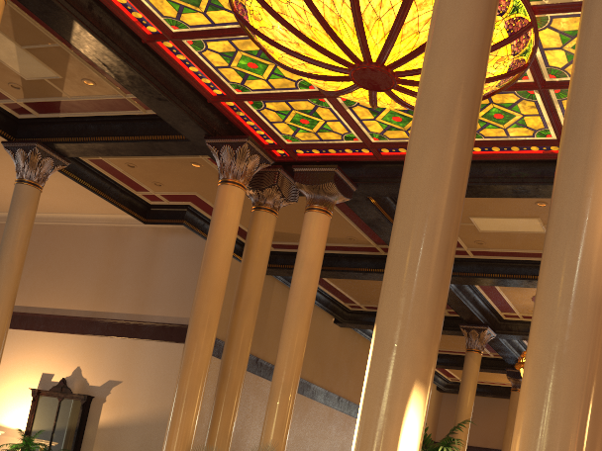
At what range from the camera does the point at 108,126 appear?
41.3ft

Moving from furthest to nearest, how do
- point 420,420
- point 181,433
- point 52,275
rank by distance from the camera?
1. point 52,275
2. point 181,433
3. point 420,420

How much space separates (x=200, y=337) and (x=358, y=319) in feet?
31.0

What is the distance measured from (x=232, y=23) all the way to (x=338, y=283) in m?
9.18

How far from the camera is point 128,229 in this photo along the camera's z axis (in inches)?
665

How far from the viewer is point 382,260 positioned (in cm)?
1574

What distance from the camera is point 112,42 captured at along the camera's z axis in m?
10.1

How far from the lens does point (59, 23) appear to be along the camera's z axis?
9.79 meters

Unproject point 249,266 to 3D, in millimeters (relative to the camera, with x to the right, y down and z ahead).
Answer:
(-689, 557, 11858)

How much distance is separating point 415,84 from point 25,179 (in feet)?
21.9

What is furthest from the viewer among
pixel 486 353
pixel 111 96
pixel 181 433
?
pixel 486 353

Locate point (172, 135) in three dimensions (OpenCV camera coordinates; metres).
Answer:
(-1.65, -1.10, 12.05)

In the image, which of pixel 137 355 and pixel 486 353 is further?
pixel 486 353

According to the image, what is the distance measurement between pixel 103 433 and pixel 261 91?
7586 mm

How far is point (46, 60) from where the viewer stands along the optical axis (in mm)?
11405

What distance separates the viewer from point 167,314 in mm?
15764

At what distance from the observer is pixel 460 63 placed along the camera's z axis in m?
4.72

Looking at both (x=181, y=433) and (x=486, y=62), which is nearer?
(x=486, y=62)

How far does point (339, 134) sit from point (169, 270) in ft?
19.0

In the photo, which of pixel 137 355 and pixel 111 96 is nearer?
pixel 111 96

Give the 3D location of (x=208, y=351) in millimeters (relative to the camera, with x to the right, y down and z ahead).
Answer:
(-1137, 1550, 10815)

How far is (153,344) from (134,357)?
450mm

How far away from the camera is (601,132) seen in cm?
419
